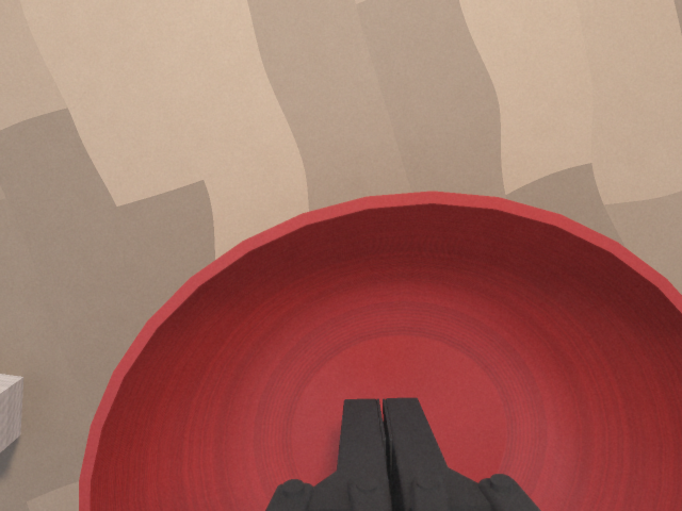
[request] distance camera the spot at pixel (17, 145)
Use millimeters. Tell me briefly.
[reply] Roughly 184 millimetres from the viewpoint.
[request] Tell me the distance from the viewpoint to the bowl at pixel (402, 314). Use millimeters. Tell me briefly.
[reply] Around 190 millimetres.
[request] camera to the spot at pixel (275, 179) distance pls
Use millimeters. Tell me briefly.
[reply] About 187 millimetres.
